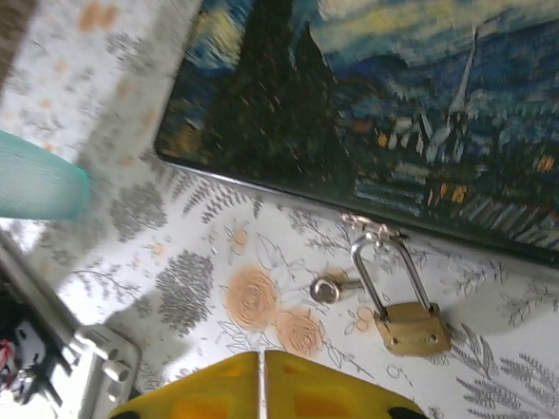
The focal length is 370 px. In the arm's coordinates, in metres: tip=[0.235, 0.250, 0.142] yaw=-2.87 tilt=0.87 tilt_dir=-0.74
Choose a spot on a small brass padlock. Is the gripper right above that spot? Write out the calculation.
Small brass padlock: pixel (412, 328)
Spot straight below the gripper: (381, 345)
Error right in the image ~ 0.018 m
Error up in the image ~ 0.008 m
Image right, in the arm's axes = (cos(yaw), sin(yaw)) = (cos(-2.87), sin(-2.87)) = (-0.963, -0.268)
Image up, in the arm's axes = (-sin(yaw), cos(yaw)) = (0.268, -0.963)
Move = error right * image right + error up * image up = 0.018 * (-0.963, -0.268) + 0.008 * (0.268, -0.963) = (-0.015, -0.013) m
Target = tip + move = (0.235, 0.250) + (-0.015, -0.013) = (0.220, 0.237) m
Distance to move = sqrt((-0.015)**2 + (-0.013)**2) = 0.01985 m
Lined up (within 0.02 m)? 0.01985 < 0.02, so yes
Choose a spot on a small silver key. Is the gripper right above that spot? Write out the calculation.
Small silver key: pixel (331, 287)
Spot straight below the gripper: (381, 345)
Error right in the image ~ -0.028 m
Error up in the image ~ 0.033 m
Image right, in the arm's axes = (cos(yaw), sin(yaw)) = (cos(-2.87), sin(-2.87)) = (-0.963, -0.268)
Image up, in the arm's axes = (-sin(yaw), cos(yaw)) = (0.268, -0.963)
Move = error right * image right + error up * image up = -0.028 * (-0.963, -0.268) + 0.033 * (0.268, -0.963) = (0.036, -0.024) m
Target = tip + move = (0.235, 0.250) + (0.036, -0.024) = (0.271, 0.226) m
Distance to move = sqrt(0.036**2 + (-0.024)**2) = 0.043 m
Lined up (within 0.02 m)? 0.043 >= 0.02, so no
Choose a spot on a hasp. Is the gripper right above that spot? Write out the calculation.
Hasp: pixel (369, 226)
Spot straight below the gripper: (381, 345)
Error right in the image ~ 0.017 m (measured parallel to the ground, though from here the point appears left of the landing spot)
Error up in the image ~ 0.045 m
Image right, in the arm's axes = (cos(yaw), sin(yaw)) = (cos(-2.87), sin(-2.87)) = (-0.963, -0.268)
Image up, in the arm's axes = (-sin(yaw), cos(yaw)) = (0.268, -0.963)
Move = error right * image right + error up * image up = 0.017 * (-0.963, -0.268) + 0.045 * (0.268, -0.963) = (-0.004, -0.048) m
Target = tip + move = (0.235, 0.250) + (-0.004, -0.048) = (0.231, 0.202) m
Distance to move = sqrt((-0.004)**2 + (-0.048)**2) = 0.048 m
Lined up (within 0.02 m)? 0.048 >= 0.02, so no
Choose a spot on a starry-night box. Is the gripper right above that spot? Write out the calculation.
Starry-night box: pixel (407, 104)
Spot straight below the gripper: (381, 345)
Error right in the image ~ 0.037 m
Error up in the image ~ 0.083 m
Image right, in the arm's axes = (cos(yaw), sin(yaw)) = (cos(-2.87), sin(-2.87)) = (-0.963, -0.268)
Image up, in the arm's axes = (-sin(yaw), cos(yaw)) = (0.268, -0.963)
Move = error right * image right + error up * image up = 0.037 * (-0.963, -0.268) + 0.083 * (0.268, -0.963) = (-0.013, -0.090) m
Target = tip + move = (0.235, 0.250) + (-0.013, -0.090) = (0.222, 0.160) m
Distance to move = sqrt((-0.013)**2 + (-0.090)**2) = 0.091 m
Lined up (within 0.02 m)? 0.091 >= 0.02, so no
